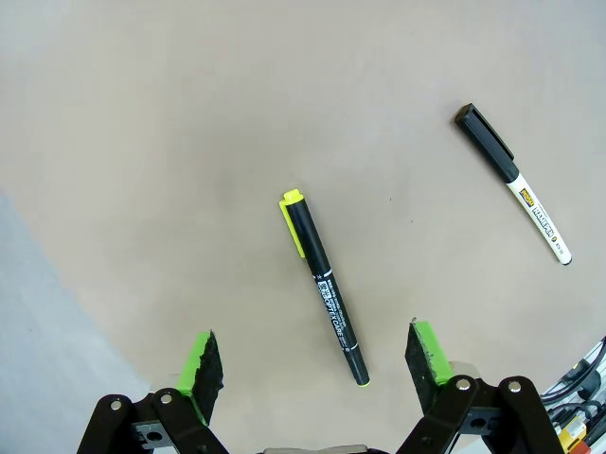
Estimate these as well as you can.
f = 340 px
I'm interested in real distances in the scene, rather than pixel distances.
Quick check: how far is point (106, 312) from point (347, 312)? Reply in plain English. Around 15.6 centimetres.
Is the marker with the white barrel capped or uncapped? Capped.
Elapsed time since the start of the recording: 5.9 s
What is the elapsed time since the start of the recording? The elapsed time since the start of the recording is 5.9 seconds.
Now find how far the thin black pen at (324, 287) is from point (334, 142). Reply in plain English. About 7.8 centimetres, straight-line.
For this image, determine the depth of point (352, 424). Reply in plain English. Maybe 22.5 centimetres.
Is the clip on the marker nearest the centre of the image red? No, the clip on that marker is yellow.
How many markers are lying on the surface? Two markers.
